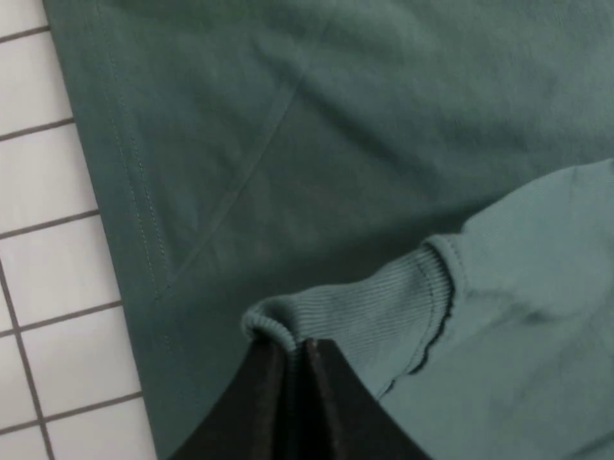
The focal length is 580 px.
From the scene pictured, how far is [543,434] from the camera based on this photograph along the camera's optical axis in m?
0.25

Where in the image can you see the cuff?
(360,307)

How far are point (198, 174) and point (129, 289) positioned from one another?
58 mm

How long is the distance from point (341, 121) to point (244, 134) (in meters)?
0.04

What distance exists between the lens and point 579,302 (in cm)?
24.5

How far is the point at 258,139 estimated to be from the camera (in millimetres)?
251

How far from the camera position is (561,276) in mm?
240

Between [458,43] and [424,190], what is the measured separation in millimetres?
67

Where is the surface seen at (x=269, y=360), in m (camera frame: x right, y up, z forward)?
(-0.007, -0.023, 0.102)

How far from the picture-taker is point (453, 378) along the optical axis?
237mm

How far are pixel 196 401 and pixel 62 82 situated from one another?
0.490 feet

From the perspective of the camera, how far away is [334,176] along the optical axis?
255 mm

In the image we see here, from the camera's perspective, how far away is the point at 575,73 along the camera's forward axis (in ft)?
0.84

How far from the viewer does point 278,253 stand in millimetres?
252

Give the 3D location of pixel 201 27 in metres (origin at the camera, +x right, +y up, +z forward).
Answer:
(-0.045, 0.087, 0.248)
